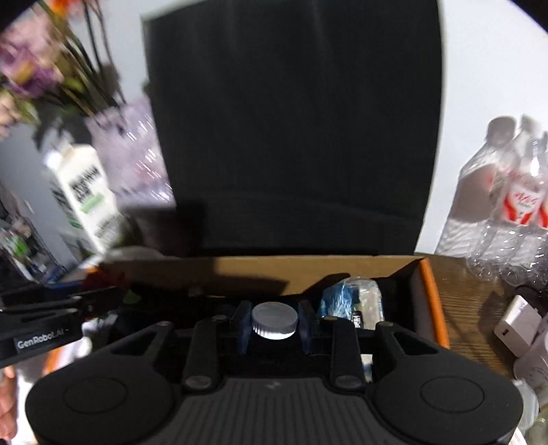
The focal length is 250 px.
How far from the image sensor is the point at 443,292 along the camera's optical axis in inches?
10.54

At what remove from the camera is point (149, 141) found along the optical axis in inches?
9.54

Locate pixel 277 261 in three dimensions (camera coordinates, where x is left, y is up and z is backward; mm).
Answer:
(-1, -11, -195)

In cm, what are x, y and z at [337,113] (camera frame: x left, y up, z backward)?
(-4.4, 9.5, -16.0)

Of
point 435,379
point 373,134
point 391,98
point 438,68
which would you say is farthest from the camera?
point 373,134

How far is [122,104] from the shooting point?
0.203m

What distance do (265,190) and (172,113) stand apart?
116 mm

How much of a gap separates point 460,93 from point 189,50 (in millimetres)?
268

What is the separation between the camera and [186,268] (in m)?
0.214

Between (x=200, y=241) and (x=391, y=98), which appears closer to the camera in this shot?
(x=391, y=98)

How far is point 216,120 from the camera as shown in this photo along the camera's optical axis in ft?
0.646

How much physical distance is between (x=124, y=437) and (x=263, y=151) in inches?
8.22

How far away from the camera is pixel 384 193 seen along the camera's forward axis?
181 millimetres

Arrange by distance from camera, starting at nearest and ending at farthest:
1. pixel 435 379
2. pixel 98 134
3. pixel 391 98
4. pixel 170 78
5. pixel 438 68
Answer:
pixel 435 379, pixel 438 68, pixel 391 98, pixel 170 78, pixel 98 134

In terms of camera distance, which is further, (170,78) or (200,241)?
(200,241)

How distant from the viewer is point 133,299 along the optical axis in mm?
231

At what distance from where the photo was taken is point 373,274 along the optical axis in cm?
18.7

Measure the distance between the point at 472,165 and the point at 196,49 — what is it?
12.49 inches

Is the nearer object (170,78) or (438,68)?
(438,68)

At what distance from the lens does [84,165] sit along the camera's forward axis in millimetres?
259

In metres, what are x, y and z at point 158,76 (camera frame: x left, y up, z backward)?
(0.106, 0.155, -0.176)

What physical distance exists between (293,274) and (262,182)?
8.6cm

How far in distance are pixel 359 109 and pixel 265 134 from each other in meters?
0.079
